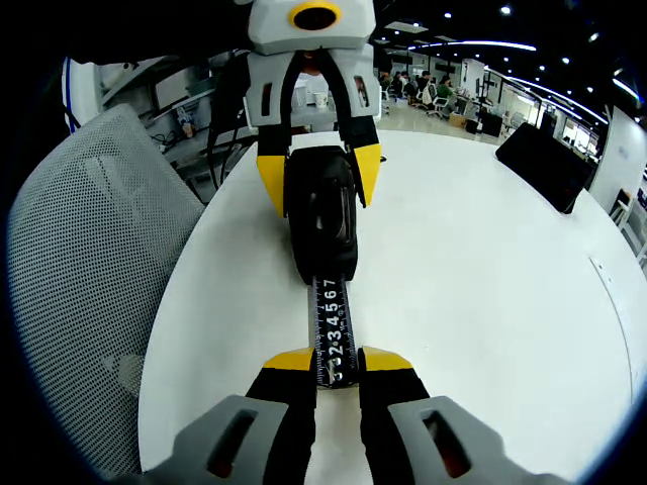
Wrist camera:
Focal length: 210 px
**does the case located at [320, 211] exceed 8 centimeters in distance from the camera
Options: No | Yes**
Yes

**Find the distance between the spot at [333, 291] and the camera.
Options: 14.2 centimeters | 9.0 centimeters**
14.2 centimeters

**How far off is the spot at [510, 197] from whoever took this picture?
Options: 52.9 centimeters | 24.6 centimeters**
24.6 centimeters

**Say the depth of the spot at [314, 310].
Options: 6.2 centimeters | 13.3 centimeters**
13.3 centimeters

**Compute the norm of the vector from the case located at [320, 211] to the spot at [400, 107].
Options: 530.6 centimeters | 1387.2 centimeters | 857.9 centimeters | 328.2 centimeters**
530.6 centimeters

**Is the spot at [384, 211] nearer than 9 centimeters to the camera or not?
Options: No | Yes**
No

